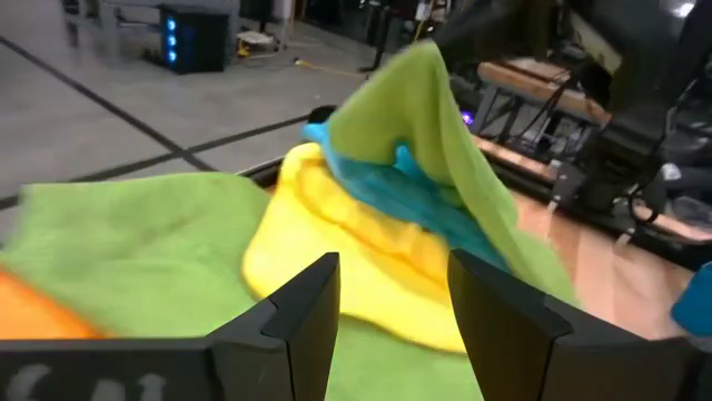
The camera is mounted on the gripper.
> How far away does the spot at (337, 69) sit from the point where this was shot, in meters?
4.281m
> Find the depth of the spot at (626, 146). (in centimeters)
47.2cm
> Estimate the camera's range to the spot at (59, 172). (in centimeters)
176.0cm
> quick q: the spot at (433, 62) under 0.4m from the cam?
yes
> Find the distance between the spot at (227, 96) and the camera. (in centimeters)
299.2cm
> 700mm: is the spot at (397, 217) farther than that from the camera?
no
